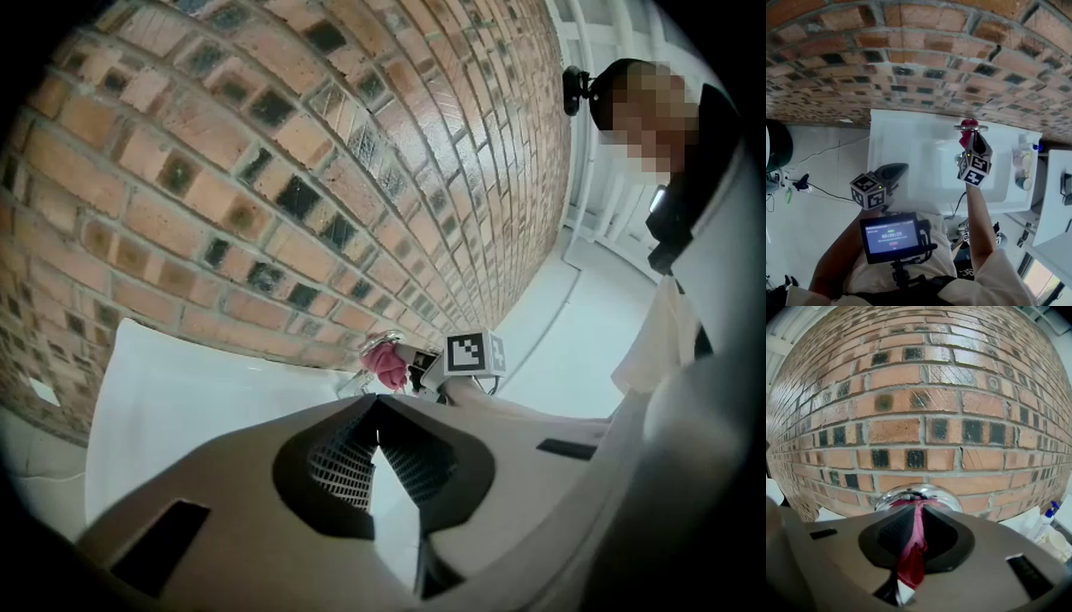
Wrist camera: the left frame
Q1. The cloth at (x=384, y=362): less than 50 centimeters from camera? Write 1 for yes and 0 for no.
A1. 1

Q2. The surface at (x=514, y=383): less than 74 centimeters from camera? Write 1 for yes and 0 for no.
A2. 0

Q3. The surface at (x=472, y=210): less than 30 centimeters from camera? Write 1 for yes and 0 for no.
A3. 0

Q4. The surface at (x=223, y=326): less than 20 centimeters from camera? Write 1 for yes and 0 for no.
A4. 0

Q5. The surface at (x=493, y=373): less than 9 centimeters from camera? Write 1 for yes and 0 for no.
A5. 0

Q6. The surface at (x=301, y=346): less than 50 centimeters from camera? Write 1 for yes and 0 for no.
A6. 1

